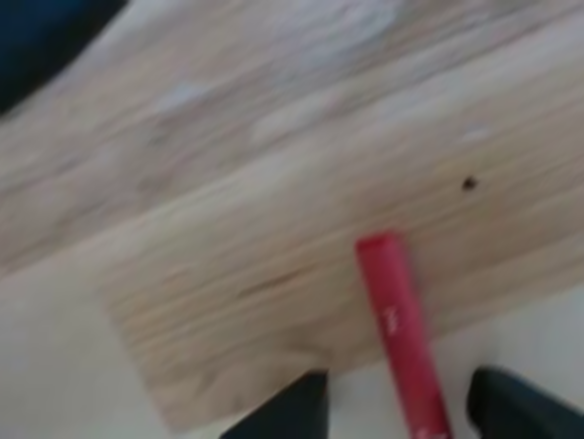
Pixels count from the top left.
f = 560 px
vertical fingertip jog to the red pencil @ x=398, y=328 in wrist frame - Up 1.9 cm
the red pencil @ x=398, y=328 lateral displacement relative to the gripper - Left 0.4 cm
